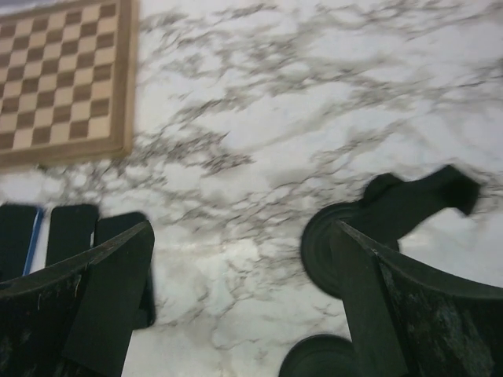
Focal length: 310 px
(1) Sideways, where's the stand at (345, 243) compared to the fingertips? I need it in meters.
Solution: right: 0.043
